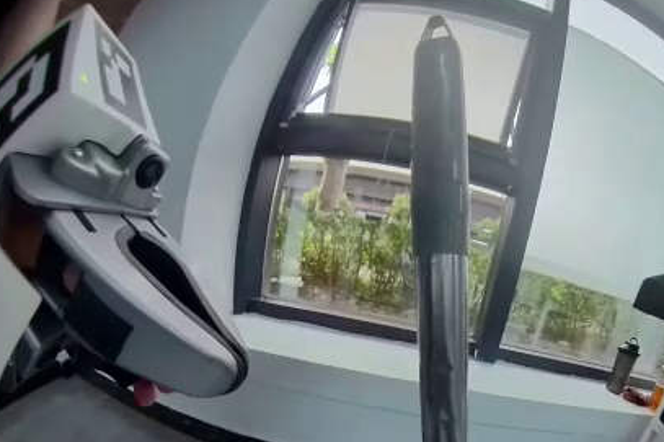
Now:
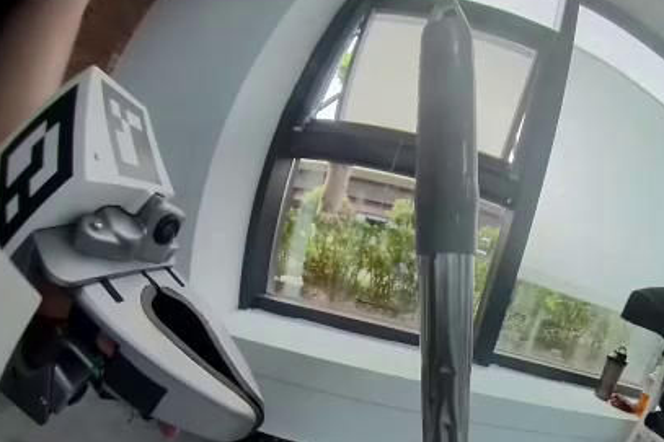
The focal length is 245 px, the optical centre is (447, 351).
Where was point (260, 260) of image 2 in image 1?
[253, 262]
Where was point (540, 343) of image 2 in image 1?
[547, 334]
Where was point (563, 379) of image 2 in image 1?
[572, 372]
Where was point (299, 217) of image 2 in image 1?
[295, 217]
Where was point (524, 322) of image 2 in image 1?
[530, 313]
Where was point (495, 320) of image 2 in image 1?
[500, 313]
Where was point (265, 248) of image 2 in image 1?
[257, 250]
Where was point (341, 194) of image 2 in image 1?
[339, 193]
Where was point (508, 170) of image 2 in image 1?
[507, 154]
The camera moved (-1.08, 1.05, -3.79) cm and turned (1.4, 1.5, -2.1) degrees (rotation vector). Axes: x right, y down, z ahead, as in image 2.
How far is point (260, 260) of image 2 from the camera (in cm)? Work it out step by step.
Same point in image 1: (253, 262)
Lens distortion: too large to triangulate
Depth ≈ 75.5 cm
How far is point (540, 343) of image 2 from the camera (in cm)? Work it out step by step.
Same point in image 1: (547, 334)
Lens distortion: small
Without the rotation = (547, 334) rotated by (-1.4, -1.5, 2.1) degrees = (540, 344)
Shift in y = 344 - 343 = 1 px, too small to triangulate
Depth ≈ 104.3 cm
